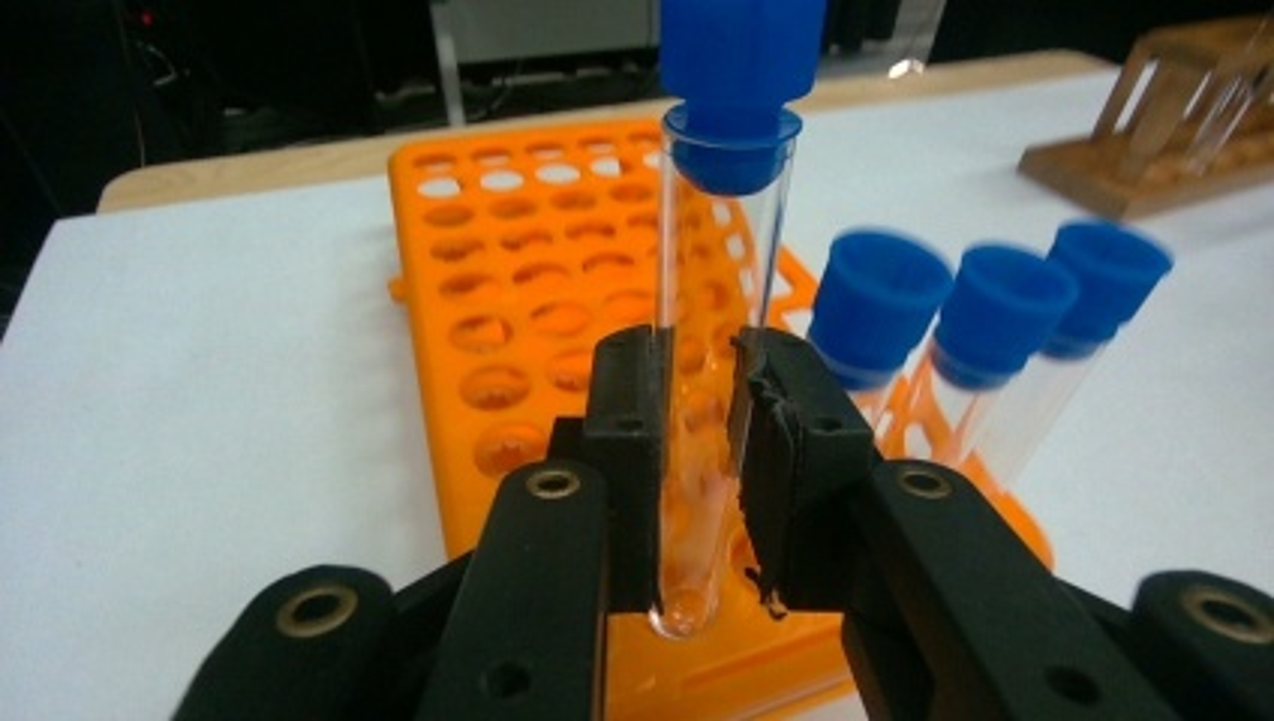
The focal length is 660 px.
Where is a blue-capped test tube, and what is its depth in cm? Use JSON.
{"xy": [1113, 259], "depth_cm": 10.4}
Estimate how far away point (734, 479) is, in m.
0.085
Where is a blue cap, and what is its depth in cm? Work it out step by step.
Position in the image: (887, 277)
Opposite edges: (822, 279), (920, 337)
Apparent span = sqrt((920 - 822)^2 + (337 - 279)^2) = 114 px
Actual span ≈ 1.5 cm
Distance from the camera = focal length * actual span / apparent span = 660 * 1.5 / 114 = 8.7 cm
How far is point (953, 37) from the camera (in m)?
1.405
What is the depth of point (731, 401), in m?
0.077
